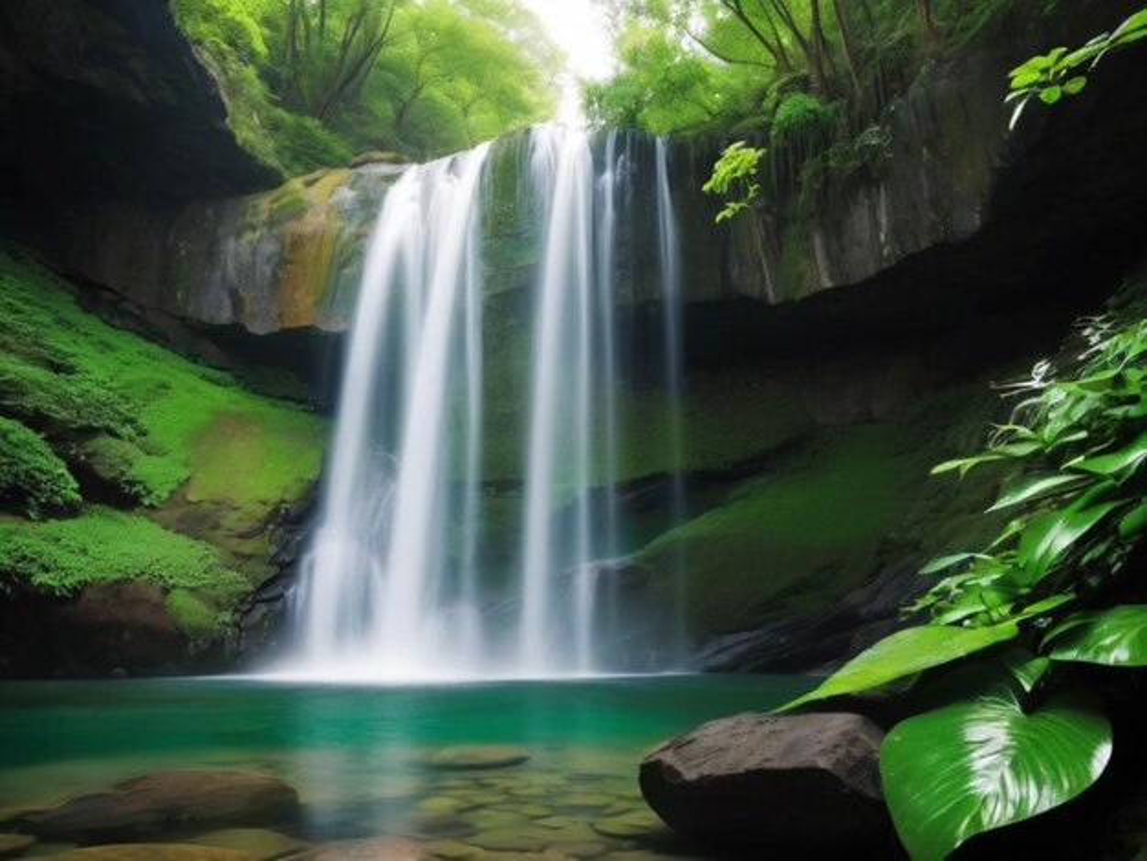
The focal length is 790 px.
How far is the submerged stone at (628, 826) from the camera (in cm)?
268.8
